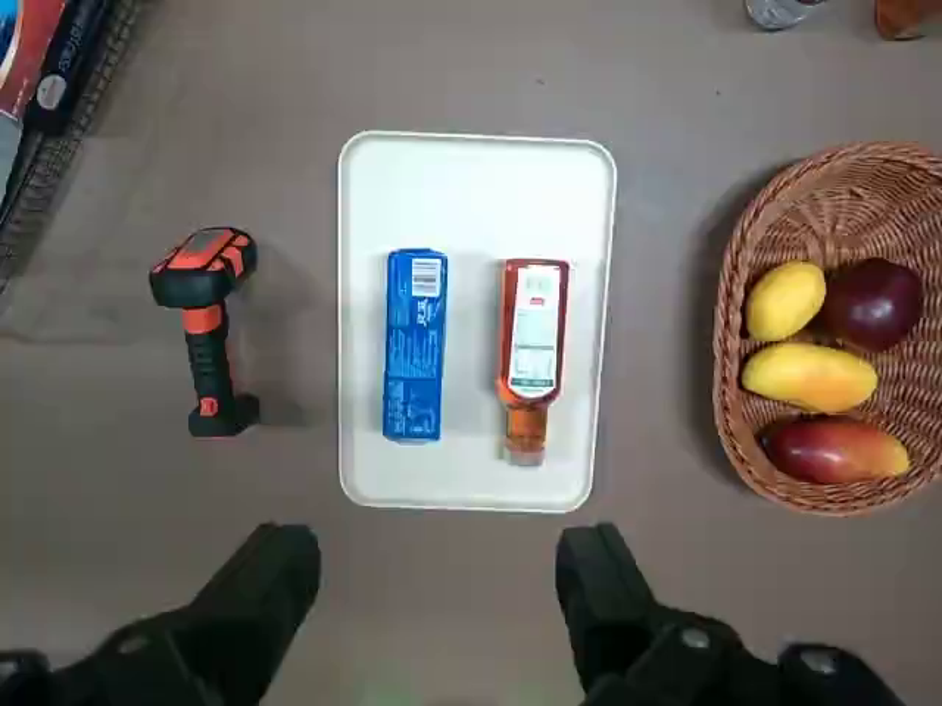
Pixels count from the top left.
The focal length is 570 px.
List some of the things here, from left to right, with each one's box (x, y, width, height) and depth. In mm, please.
black wire basket: [0, 0, 143, 296]; 543 mm
orange black power drill: [150, 228, 109, 209]; 478 mm
white tray: [337, 132, 280, 380]; 551 mm
blue box: [383, 249, 64, 194]; 509 mm
brown bottle: [496, 259, 74, 206]; 507 mm
brown wicker basket: [714, 143, 228, 372]; 540 mm
yellow mango: [742, 343, 135, 70]; 529 mm
yellow mango: [746, 262, 80, 79]; 519 mm
dark purple fruit: [820, 259, 103, 93]; 507 mm

